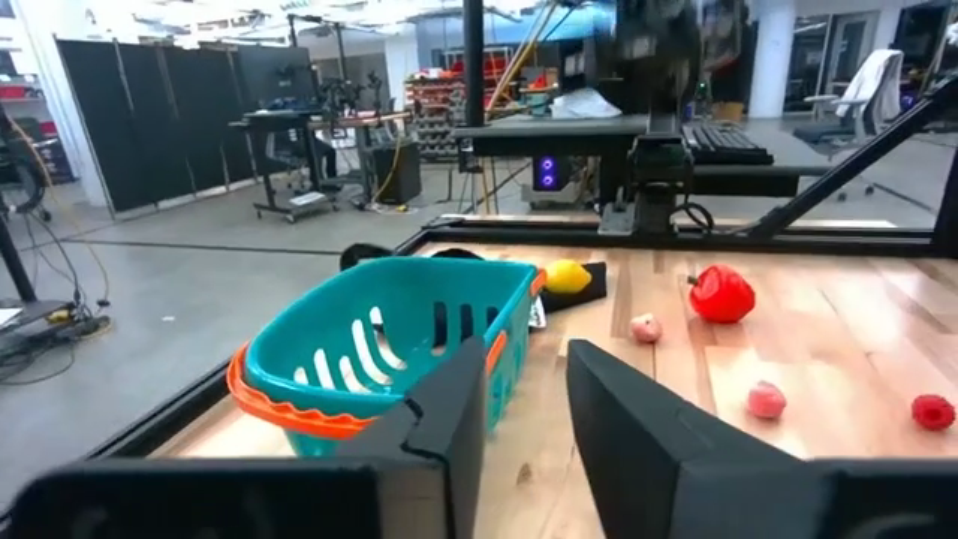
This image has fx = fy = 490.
Given the gripper's current pointing direction, how far ahead of the fingertips is the red toy strawberry at (933, 410) (cm)? A rough figure will do. Close to 19 cm.
Given the gripper's current pointing direction, how far ahead of the fingertips is the red pepper at (720, 294) (cm)? A rough figure will do. Close to 35 cm.
left/right distance from the fingertips to the red toy strawberry at (933, 410)
(in cm) A rough figure will do. Roughly 31 cm to the right for the red toy strawberry at (933, 410).
How far to the left or right of where the gripper is pointing is the red pepper at (720, 294) (cm)? A rough figure will do. It's 23 cm to the right.
